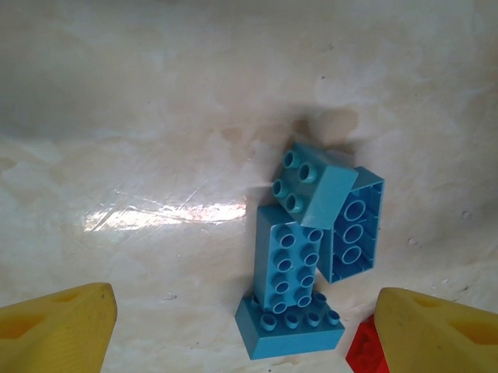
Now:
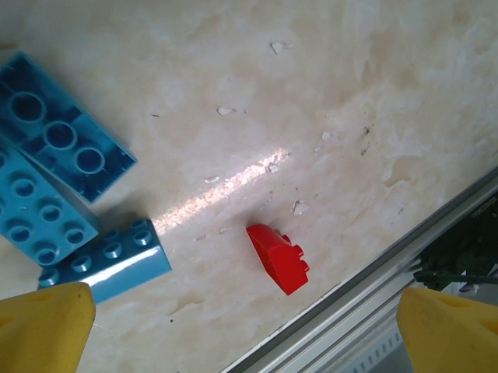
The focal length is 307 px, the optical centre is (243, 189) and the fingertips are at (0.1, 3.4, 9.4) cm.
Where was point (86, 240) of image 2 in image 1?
[303, 304]
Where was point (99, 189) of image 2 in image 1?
[341, 276]
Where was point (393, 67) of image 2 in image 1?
out of view
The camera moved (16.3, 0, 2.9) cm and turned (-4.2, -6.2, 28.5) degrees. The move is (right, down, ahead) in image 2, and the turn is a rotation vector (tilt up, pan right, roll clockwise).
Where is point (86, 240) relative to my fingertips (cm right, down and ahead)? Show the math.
Same point in image 1: (303, 304)
Lens distortion: small
Without the rotation = (303, 304) rotated by (4.2, 6.2, -28.5) degrees = (379, 233)
Parallax in x = 379 - 86 = 293 px
Pixels from centre = 379 - 243 = 136 px
Depth = (focal length * move right - pixels from centre * move ahead) / parallax = (307 * 16.3 - 136 * 2.9) / 293 = (5004.1 - 394.4) / 293 = 4609.7 / 293 = 15.7 cm
Right of the camera = (x - centre x) * depth / focal length = (86 - 243) * 15.7 / 307 = -8.0 cm
Down from the camera = (y - centre y) * depth / focal length = (240 - 189) * 15.7 / 307 = 2.6 cm
Offset = (right, down, depth) - fingertips = (-8.0, 2.6, 15.7) - (0.1, 3.4, 9.4) = (-8.1, -0.8, 6.3) cm
Would the fingertips close on that exact spot? no
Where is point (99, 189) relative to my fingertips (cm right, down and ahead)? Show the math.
Same point in image 1: (341, 276)
Lens distortion: small
Without the rotation = (341, 276) rotated by (4.2, 6.2, -28.5) degrees = (402, 189)
Parallax in x = 402 - 99 = 303 px
Pixels from centre = 402 - 243 = 159 px
Depth = (focal length * move right - pixels from centre * move ahead) / parallax = (307 * 16.3 - 159 * 2.9) / 303 = (5004.1 - 461.1) / 303 = 4543 / 303 = 15.0 cm
Right of the camera = (x - centre x) * depth / focal length = (99 - 243) * 15.0 / 307 = -7.0 cm
Down from the camera = (y - centre y) * depth / focal length = (189 - 189) * 15.0 / 307 = 0.0 cm
Offset = (right, down, depth) - fingertips = (-7.0, 0.0, 15.0) - (0.1, 3.4, 9.4) = (-7.1, -3.4, 5.6) cm
Would the fingertips close on that exact spot? no
